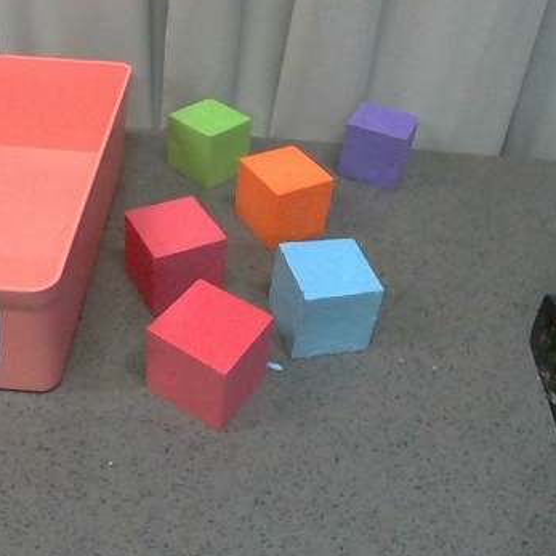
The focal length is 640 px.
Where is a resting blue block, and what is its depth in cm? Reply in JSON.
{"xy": [329, 297], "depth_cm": 42.9}
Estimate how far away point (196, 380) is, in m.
0.391
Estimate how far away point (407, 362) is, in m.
0.462
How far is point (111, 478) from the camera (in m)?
0.376
